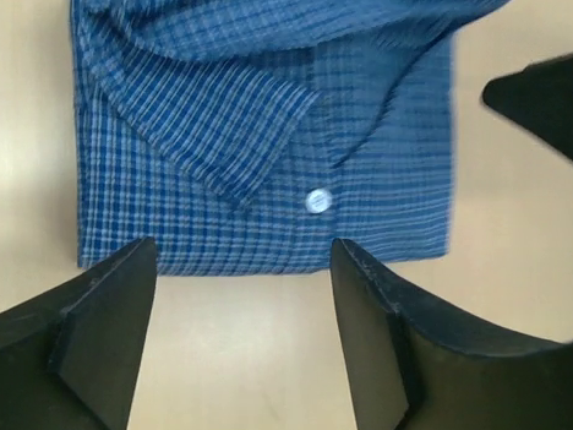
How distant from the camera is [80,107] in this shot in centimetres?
22.7

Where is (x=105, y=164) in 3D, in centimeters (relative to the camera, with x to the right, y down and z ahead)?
(-8.7, -2.4, 22.4)

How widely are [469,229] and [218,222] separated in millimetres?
229

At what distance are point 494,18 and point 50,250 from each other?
0.368m

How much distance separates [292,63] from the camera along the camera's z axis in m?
0.257

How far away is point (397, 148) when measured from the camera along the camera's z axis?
0.297m

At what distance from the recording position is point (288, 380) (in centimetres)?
31.7

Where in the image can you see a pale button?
[318, 200]

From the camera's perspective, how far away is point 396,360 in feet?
0.258

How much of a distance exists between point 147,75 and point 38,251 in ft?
0.360

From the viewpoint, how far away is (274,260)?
0.257 m

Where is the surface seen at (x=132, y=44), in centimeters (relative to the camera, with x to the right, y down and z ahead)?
(-7.6, -8.4, 23.0)

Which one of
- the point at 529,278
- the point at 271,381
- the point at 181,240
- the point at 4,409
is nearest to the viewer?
the point at 4,409

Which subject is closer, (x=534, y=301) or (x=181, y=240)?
(x=181, y=240)

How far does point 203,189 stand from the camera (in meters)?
0.238

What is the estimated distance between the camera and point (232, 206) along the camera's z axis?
243 millimetres

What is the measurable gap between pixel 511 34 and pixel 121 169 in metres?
0.338

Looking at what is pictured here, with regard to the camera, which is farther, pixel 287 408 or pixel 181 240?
pixel 287 408

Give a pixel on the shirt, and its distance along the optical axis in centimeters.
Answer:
(258, 79), 24.4 centimeters
